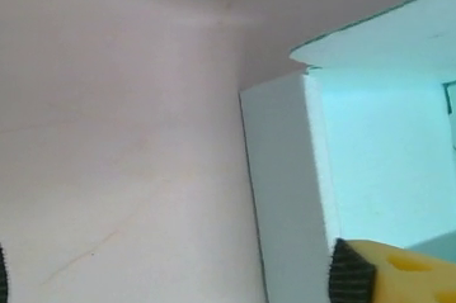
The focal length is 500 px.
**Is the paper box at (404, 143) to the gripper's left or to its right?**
right

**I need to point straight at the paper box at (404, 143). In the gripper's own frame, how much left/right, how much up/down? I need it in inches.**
right by 4.9 and down by 2.7

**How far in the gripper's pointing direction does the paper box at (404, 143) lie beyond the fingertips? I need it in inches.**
5.9

